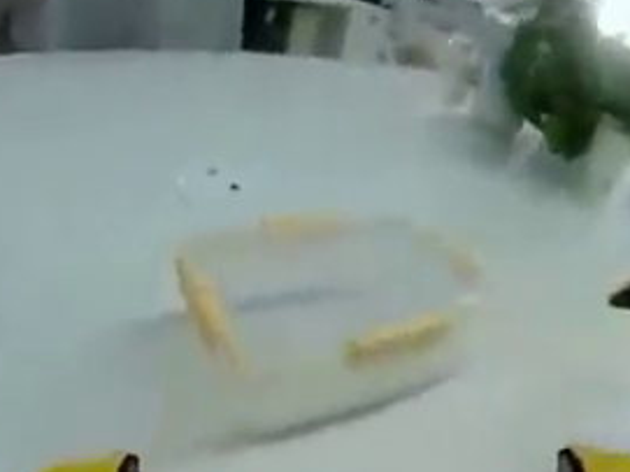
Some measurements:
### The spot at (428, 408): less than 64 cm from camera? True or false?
True.

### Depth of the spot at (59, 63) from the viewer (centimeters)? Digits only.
78.1

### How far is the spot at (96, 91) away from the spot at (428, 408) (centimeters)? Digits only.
64.0

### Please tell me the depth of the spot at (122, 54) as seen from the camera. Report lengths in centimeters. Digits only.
88.2

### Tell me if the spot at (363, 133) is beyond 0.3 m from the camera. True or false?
True.

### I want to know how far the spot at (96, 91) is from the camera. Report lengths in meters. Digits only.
0.671

